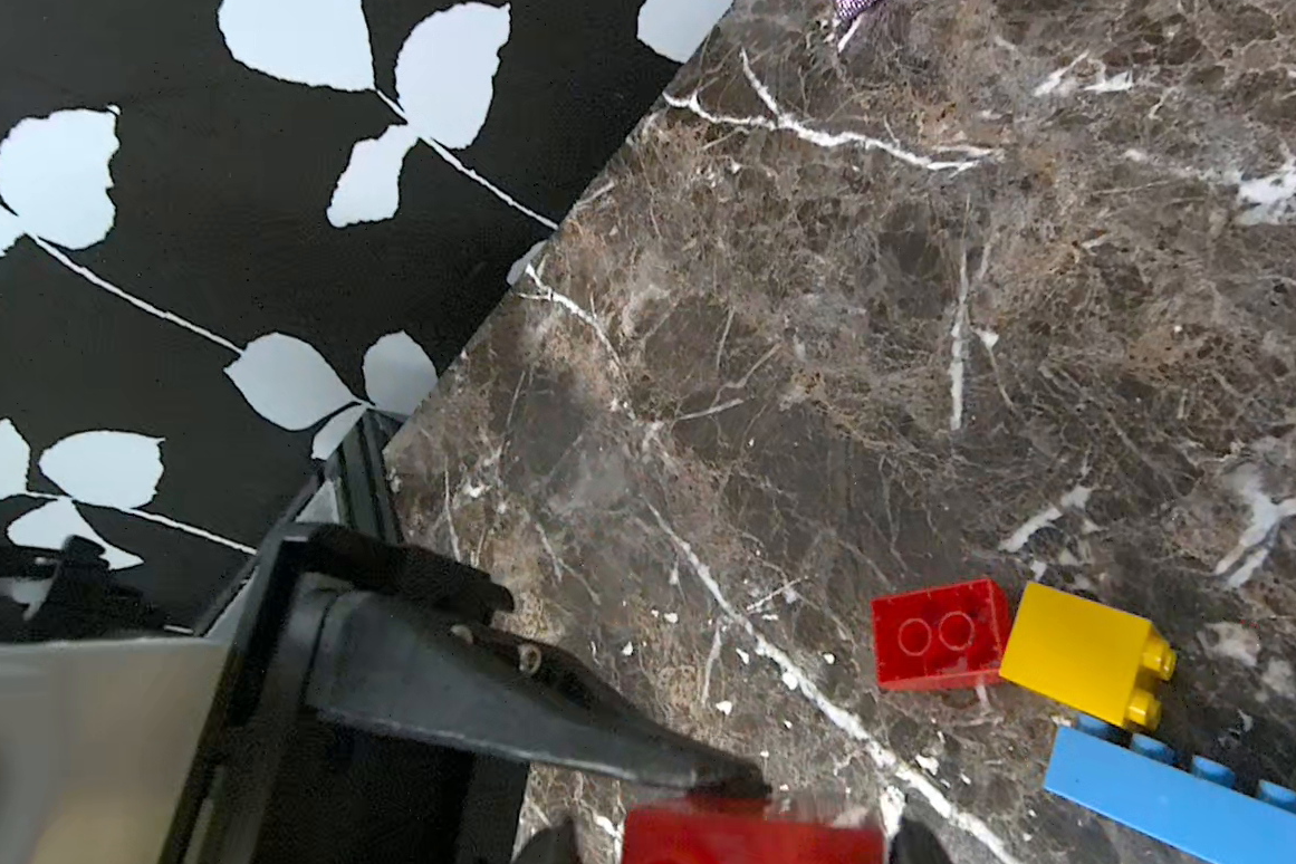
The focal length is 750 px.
1. what is distance of the light blue brick at (1178, 813) to the camera
I'd say 211 mm.
2. what is distance of the yellow brick at (1087, 656) to the camera
I'd say 238 mm.
3. what is distance of the small red brick at (939, 634) to the camera
I'd say 279 mm.
4. How wide does the yellow brick at (1087, 656) measure?
Just about 32 mm.
